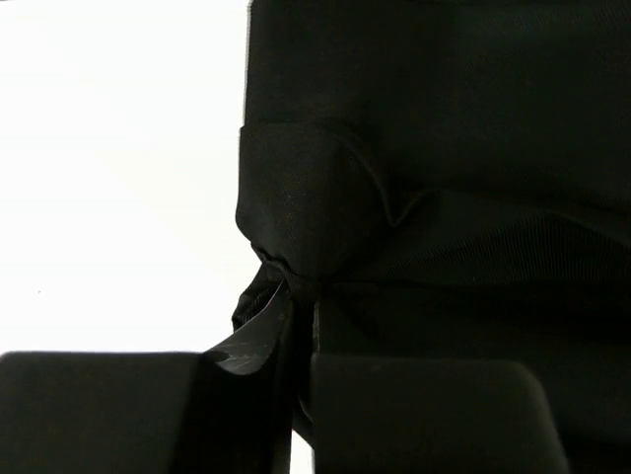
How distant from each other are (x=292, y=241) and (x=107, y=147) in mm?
196

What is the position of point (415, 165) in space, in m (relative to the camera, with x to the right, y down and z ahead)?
(0.037, -0.028, 0.156)

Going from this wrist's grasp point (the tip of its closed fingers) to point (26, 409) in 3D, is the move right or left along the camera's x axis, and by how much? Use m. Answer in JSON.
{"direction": "left", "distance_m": 0.018}

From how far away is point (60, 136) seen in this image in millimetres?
266

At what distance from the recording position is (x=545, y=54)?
0.496ft

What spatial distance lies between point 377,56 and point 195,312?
0.210 m

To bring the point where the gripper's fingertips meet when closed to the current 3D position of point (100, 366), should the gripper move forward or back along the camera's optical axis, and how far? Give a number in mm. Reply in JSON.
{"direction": "back", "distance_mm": 116}

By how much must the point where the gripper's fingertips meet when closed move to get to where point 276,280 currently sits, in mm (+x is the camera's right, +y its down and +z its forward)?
(-12, -2, -6)

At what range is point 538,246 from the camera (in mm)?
144

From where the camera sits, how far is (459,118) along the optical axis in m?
0.158

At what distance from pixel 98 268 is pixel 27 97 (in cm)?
12.6

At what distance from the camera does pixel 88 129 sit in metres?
0.264

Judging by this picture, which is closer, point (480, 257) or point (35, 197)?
point (480, 257)

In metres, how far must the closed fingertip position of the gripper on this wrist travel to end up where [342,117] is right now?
0.068

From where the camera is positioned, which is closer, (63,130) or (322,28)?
(322,28)

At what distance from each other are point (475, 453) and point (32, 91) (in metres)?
0.335

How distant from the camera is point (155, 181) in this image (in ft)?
0.873

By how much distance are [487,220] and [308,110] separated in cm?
8.3

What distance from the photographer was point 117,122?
0.262m

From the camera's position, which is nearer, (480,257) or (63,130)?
(480,257)

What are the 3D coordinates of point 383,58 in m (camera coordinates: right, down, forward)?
(0.024, -0.072, 0.159)

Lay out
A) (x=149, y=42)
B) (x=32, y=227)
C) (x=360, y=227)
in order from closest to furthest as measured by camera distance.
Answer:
(x=360, y=227), (x=149, y=42), (x=32, y=227)

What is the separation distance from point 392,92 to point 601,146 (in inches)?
3.37

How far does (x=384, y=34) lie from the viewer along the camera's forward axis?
0.158 m

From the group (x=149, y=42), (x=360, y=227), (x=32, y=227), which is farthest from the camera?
(x=32, y=227)

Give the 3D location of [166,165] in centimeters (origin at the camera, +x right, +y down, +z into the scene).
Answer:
(-10.8, -4.7, 26.4)

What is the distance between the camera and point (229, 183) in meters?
0.263
